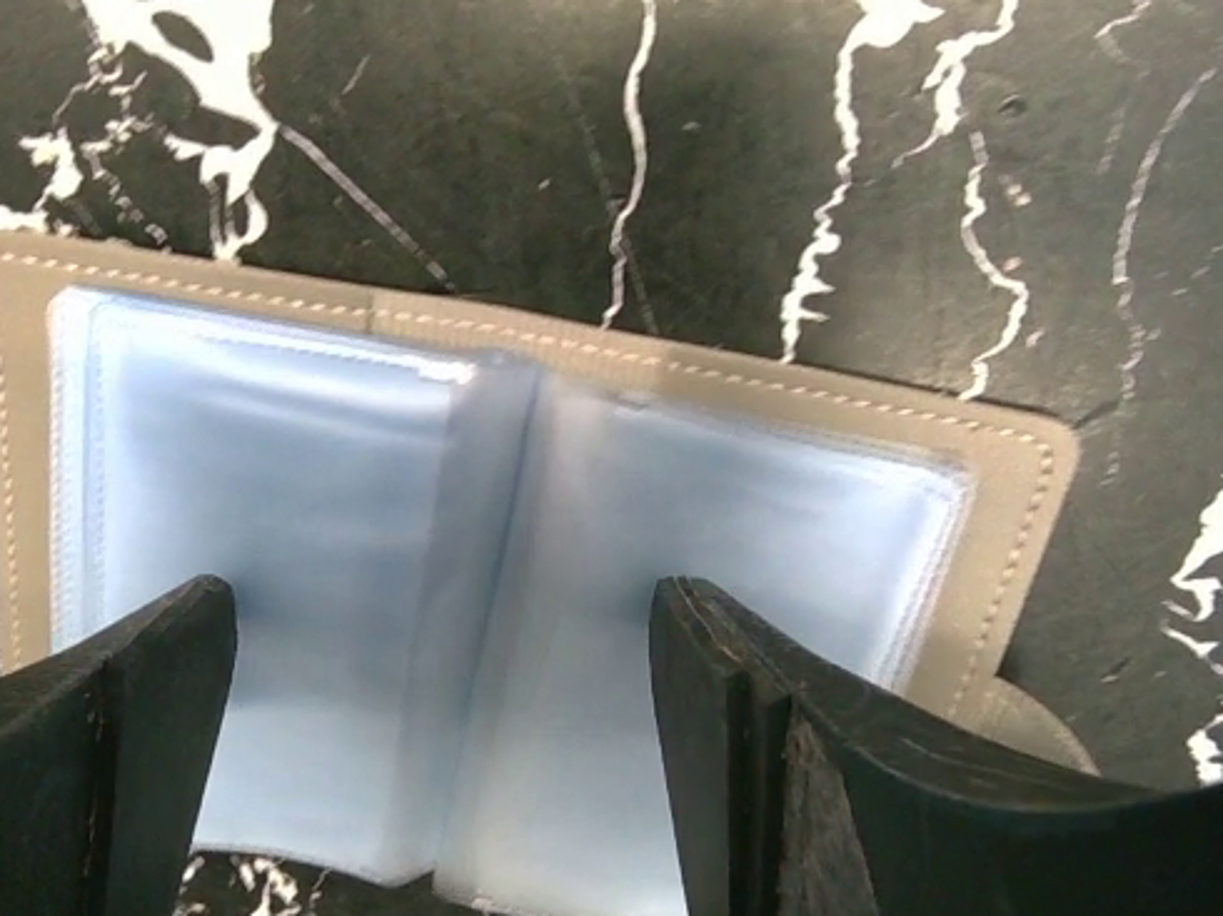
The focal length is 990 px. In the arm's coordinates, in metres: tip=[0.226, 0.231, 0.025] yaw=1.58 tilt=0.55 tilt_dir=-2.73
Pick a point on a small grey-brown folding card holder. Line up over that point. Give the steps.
Small grey-brown folding card holder: pixel (445, 492)
Going straight down, the gripper lands at: (445, 583)
Gap right in the picture: about 0.000 m
Gap up in the picture: about 0.015 m
Picture right, in the arm's axes = (cos(yaw), sin(yaw)) = (cos(1.58), sin(1.58)) = (-0.009, 1.000)
Picture up, in the arm's axes = (-sin(yaw), cos(yaw)) = (-1.000, -0.009)
Move = gap right * picture right + gap up * picture up = 0.000 * (-0.009, 1.000) + 0.015 * (-1.000, -0.009) = (-0.015, 0.000) m
Target = tip + move = (0.226, 0.231) + (-0.015, 0.000) = (0.211, 0.231) m
Length of the move = sqrt((-0.015)^2 + 0.000^2) = 0.015 m
Lined up before the move (within 0.02 m)? 0.015 < 0.02, so yes
